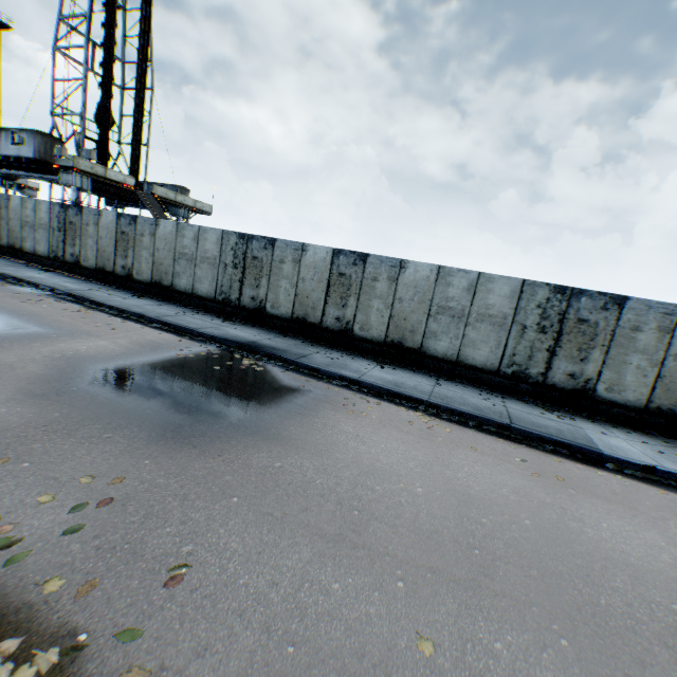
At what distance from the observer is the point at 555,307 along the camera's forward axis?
31.6 ft

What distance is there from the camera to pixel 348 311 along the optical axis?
11.9 metres

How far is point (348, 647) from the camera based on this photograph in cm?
260

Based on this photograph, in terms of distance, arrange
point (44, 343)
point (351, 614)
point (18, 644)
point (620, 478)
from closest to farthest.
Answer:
1. point (18, 644)
2. point (351, 614)
3. point (620, 478)
4. point (44, 343)

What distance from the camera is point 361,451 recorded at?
5602 millimetres

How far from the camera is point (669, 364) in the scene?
8.82 m

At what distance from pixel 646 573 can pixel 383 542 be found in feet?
10.6

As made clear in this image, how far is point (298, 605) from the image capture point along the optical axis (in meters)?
2.85

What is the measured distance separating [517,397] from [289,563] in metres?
8.93

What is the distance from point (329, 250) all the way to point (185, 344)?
5.70m

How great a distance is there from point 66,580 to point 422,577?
10.2ft

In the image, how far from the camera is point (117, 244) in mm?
15828

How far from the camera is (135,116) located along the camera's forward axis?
1134 inches

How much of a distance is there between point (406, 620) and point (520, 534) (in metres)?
2.22

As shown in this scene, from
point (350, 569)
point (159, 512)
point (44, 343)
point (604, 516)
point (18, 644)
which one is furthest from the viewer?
point (44, 343)

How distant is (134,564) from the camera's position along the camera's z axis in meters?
2.93

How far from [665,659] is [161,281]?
55.9ft

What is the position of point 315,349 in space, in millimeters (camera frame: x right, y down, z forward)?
(-756, 369, 11258)

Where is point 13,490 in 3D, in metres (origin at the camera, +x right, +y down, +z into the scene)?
(-3.33, 1.55, 3.46)

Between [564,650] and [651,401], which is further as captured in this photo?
[651,401]

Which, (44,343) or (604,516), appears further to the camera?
(44,343)

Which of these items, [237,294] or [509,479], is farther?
[237,294]

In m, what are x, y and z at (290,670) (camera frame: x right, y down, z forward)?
(-0.34, 2.33, 2.38)
